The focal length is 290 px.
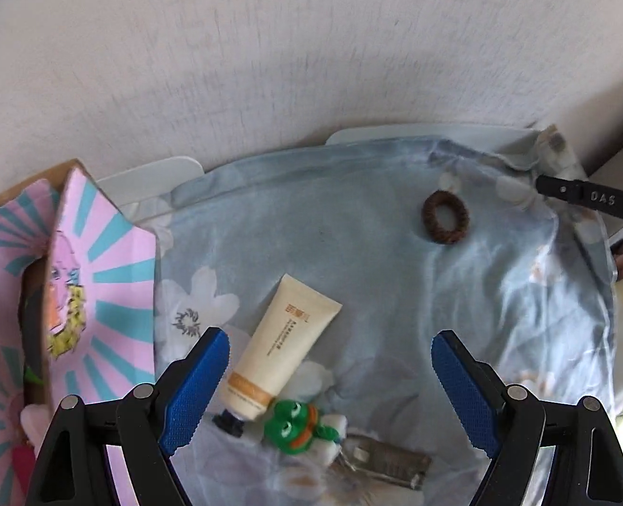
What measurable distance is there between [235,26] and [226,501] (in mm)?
302

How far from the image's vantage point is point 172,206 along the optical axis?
0.220m

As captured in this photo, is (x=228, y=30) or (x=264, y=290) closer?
(x=228, y=30)

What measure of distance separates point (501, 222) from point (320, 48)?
233mm

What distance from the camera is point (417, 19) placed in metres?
0.122

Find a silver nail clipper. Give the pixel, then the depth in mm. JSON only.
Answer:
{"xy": [386, 462], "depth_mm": 166}

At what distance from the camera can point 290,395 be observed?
190 mm

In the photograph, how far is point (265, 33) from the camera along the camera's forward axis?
0.117m

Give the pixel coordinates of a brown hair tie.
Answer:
(445, 216)

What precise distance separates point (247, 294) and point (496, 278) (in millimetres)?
218

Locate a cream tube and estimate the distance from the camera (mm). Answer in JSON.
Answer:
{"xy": [280, 349], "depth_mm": 192}

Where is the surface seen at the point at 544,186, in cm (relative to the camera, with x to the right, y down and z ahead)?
(19.5, -6.0, 18.7)

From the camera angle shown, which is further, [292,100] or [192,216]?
[192,216]

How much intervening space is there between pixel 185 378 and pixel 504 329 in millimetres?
251

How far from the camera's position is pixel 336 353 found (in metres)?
0.204

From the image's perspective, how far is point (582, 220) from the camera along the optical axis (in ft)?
0.734

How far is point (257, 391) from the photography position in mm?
176

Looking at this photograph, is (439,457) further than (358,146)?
No

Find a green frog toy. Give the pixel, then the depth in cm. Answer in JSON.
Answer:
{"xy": [295, 423], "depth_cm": 16.1}

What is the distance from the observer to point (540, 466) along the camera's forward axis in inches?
6.21

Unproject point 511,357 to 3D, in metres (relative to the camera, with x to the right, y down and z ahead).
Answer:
(0.176, 0.092, 0.205)
